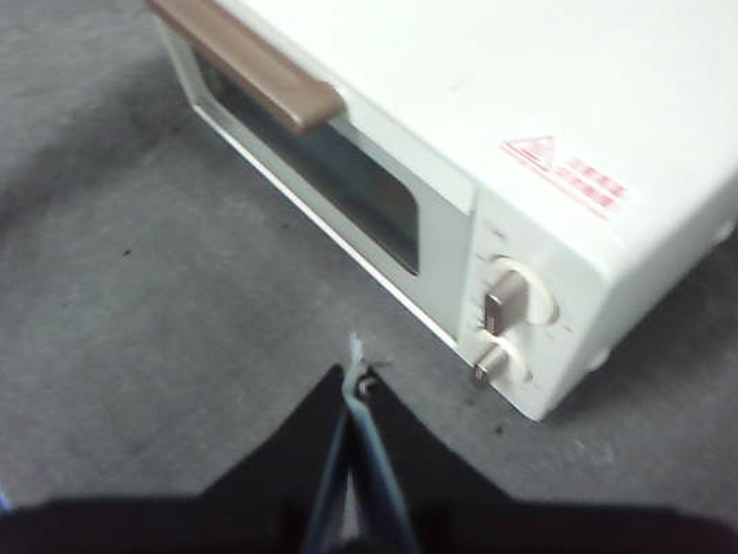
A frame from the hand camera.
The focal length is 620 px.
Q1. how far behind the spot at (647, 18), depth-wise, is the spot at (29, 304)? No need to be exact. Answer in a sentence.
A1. Behind the spot at (647, 18), at a greater camera distance, sits the spot at (29, 304), by 0.18m.

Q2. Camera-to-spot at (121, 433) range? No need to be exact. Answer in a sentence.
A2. From the viewpoint of this photo, the spot at (121, 433) is 0.41m away.

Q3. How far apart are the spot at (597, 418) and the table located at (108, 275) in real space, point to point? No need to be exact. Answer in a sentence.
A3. The straight-line distance between the spot at (597, 418) and the table located at (108, 275) is 0.36m.

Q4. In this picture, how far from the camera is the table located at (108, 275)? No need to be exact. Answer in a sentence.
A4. Seen from the camera, the table located at (108, 275) lies at a depth of 0.47m.

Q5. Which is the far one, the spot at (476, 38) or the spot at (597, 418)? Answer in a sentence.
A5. Seen from the camera, of the spot at (476, 38) and the spot at (597, 418) the further one is the spot at (597, 418).

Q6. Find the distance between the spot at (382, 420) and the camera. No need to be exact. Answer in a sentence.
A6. The photo places the spot at (382, 420) at a depth of 0.10m.

